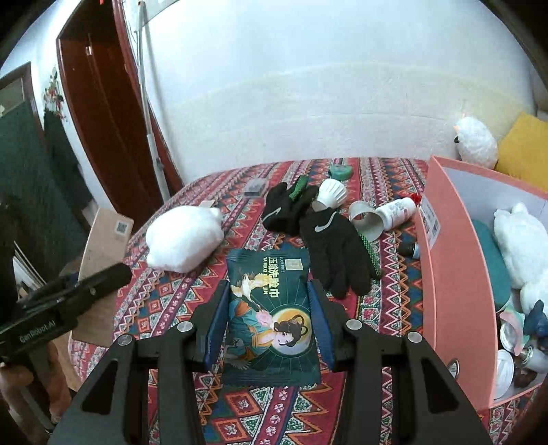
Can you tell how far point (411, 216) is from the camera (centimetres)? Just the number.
33.3

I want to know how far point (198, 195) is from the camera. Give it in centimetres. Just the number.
67.1

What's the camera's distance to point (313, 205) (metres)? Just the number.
0.396

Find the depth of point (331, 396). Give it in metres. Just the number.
0.174

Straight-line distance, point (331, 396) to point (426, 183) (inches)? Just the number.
13.0

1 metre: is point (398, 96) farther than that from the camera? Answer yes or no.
No.

